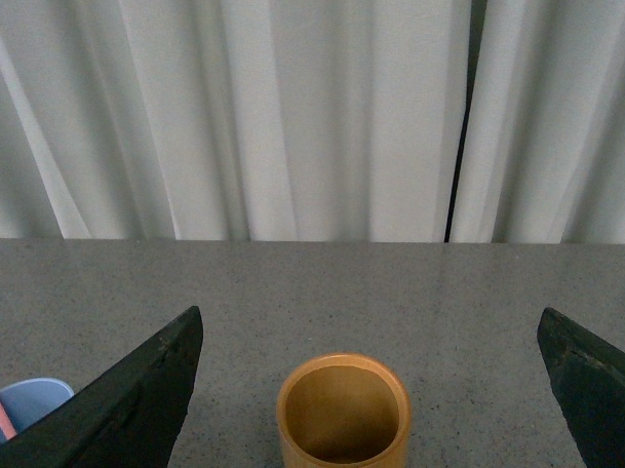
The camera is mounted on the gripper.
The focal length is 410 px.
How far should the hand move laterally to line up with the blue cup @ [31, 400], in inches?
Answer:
Just about 9.0 inches left.
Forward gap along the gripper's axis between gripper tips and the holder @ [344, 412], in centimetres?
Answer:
I'd say 11.3 centimetres.
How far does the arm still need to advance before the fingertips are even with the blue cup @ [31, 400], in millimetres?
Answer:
About 117 millimetres, forward only.
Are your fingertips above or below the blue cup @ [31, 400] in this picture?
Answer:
In the picture, the fingertips are above the blue cup @ [31, 400].
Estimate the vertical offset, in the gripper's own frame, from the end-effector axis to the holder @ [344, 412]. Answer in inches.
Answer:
The gripper should go 7.7 inches down.
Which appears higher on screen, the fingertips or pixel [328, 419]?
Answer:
In the camera image, the fingertips appear higher than pixel [328, 419].
